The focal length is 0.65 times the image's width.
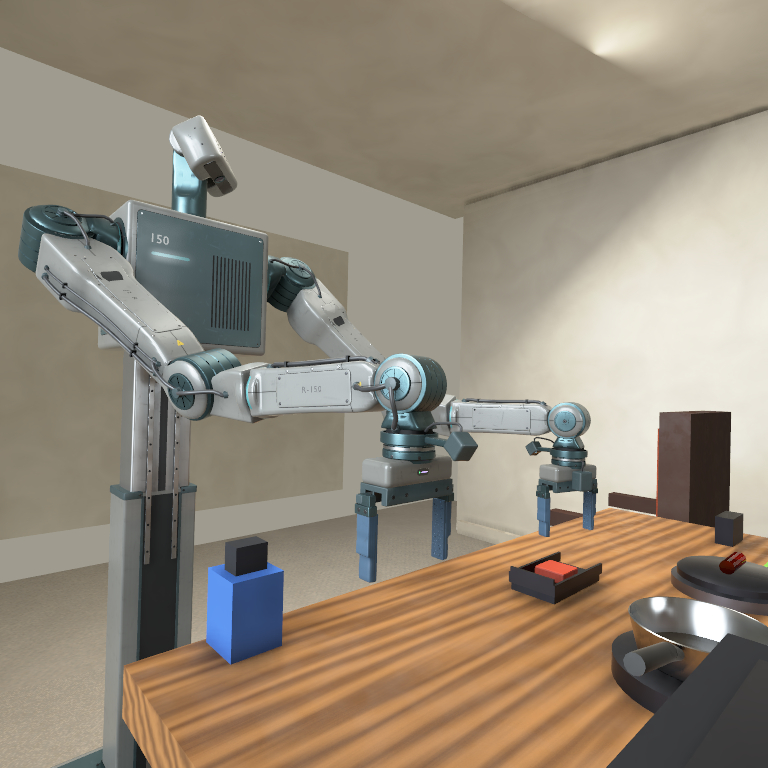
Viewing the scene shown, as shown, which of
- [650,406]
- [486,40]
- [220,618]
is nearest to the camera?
[220,618]

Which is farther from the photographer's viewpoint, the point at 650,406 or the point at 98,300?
the point at 650,406

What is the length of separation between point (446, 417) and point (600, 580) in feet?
1.490

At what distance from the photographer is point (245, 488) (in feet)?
16.204

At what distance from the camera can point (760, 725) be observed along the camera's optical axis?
349 mm

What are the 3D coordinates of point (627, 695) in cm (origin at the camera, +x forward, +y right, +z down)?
(64.2, 30.9, 39.5)

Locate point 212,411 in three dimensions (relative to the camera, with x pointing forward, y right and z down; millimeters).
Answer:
(754, -256, 41)

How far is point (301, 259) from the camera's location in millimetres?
5345

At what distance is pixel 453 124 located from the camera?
297.3 cm

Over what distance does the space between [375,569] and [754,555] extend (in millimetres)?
1139

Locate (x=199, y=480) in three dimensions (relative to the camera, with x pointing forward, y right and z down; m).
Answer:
(4.630, -1.688, 0.883)

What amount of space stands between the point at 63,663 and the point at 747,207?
156.74 inches

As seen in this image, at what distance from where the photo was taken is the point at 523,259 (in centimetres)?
379.5

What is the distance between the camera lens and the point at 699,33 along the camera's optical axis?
2.177 meters

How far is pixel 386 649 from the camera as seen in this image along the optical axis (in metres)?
0.741

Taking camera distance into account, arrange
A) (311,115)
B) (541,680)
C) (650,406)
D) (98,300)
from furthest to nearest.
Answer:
(650,406) → (311,115) → (98,300) → (541,680)

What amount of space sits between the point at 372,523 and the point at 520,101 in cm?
283.5

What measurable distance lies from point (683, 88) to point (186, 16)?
2398 millimetres

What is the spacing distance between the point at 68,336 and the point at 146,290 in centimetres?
367.9

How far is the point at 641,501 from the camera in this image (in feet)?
7.647

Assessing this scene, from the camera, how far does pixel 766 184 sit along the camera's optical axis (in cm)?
270.6

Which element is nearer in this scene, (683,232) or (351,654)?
(351,654)

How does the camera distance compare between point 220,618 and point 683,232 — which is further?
point 683,232
